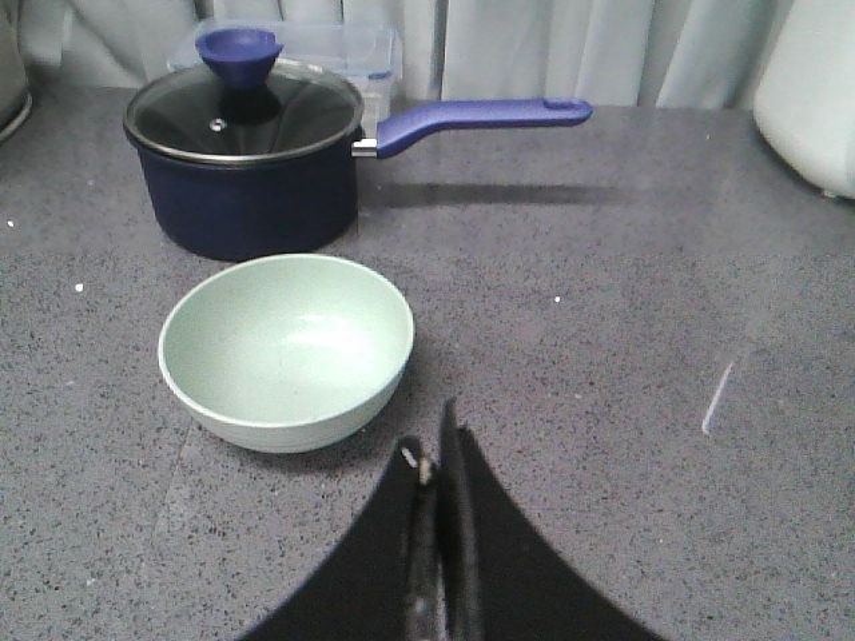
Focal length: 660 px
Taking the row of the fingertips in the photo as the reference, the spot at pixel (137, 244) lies above it.
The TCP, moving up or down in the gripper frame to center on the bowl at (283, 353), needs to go 4.0 inches down.
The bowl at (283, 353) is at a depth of 16.2 inches.
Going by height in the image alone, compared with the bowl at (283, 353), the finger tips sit lower.
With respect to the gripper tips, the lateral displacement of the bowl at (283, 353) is 3.6 inches left.
